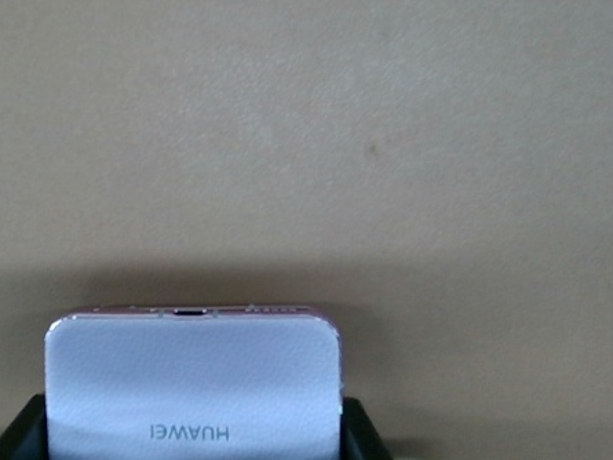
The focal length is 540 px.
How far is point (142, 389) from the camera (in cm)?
12.9
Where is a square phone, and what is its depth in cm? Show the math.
Position in the image: (193, 416)
Endpoints: (47, 421), (339, 421)
Span in the image = 339 - 47 = 292 px
Actual span: about 7.1 cm
Depth = focal length * actual span / span in the image = 540 * 7.1 / 292 = 13.1 cm
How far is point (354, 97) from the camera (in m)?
0.146
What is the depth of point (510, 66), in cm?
14.3
